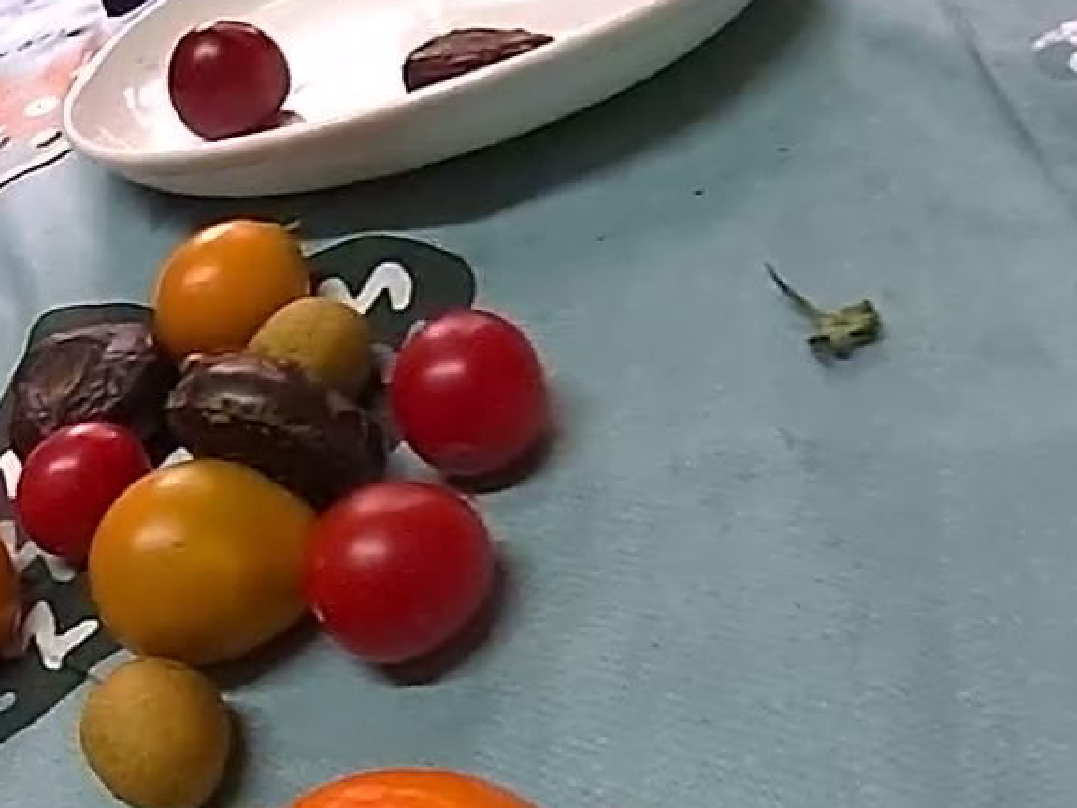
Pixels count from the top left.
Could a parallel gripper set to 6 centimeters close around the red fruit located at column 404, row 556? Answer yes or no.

Yes

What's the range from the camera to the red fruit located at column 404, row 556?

Roughly 17.9 centimeters

